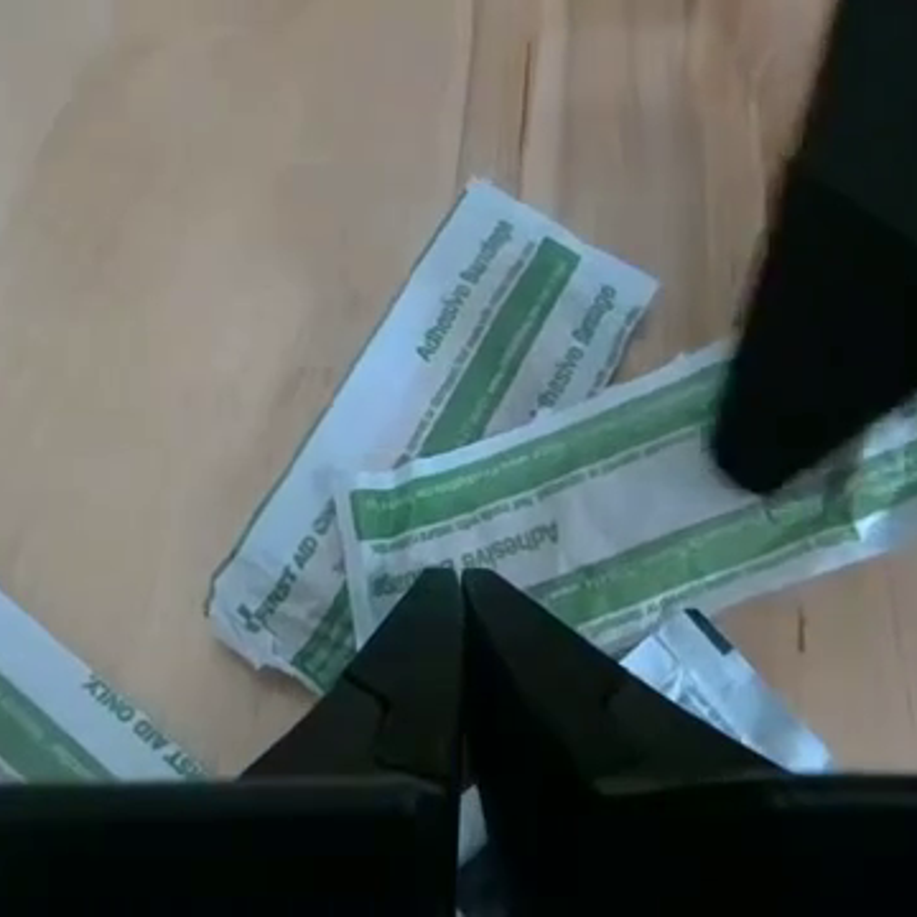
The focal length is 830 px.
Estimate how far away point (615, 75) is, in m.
0.157
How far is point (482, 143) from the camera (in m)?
0.147
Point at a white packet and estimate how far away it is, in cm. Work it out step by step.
Location: (587, 505)
Endpoints: (630, 383), (712, 611)
Apparent span = sqrt((712 - 630)**2 + (611 - 383)**2) = 242 px
Actual span ~ 3.5 cm
Distance = focal length * actual span / apparent span = 830 * 3.5 / 242 = 12.0 cm
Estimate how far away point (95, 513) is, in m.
0.113
